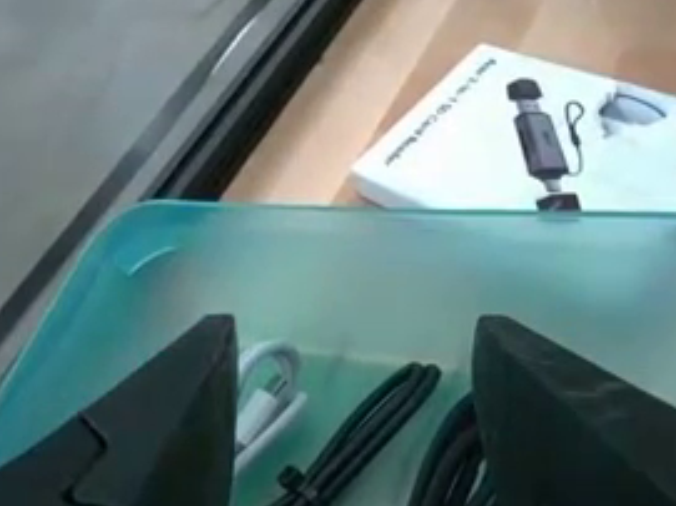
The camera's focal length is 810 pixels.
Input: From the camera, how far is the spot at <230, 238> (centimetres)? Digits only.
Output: 25.2
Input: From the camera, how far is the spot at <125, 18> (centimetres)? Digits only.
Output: 253.6
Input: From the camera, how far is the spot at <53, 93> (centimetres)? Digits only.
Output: 236.2
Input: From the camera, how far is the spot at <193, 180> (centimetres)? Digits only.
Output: 35.2
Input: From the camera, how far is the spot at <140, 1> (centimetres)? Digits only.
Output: 258.3
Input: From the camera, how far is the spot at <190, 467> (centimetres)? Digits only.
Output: 7.5
